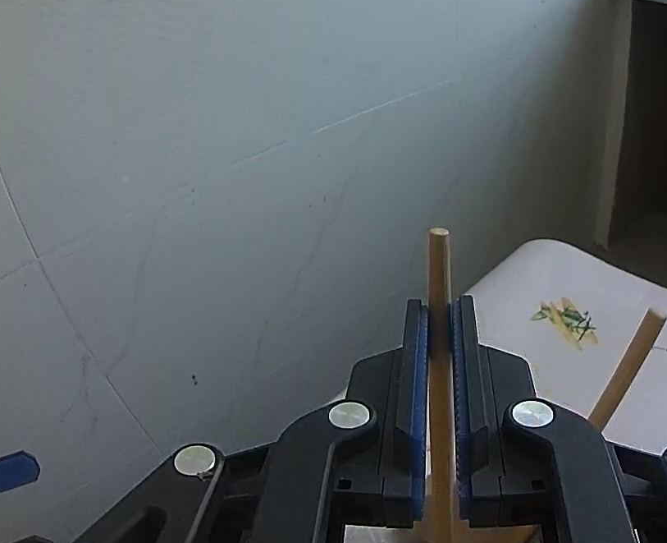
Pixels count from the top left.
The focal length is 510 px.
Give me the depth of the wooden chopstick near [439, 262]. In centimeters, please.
12.9 cm

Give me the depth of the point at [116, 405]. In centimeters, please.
57.0 cm

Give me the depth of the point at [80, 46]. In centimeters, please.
38.8 cm

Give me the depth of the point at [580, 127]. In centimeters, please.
95.2 cm

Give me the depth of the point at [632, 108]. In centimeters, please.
98.7 cm

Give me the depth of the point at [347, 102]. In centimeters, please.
58.8 cm

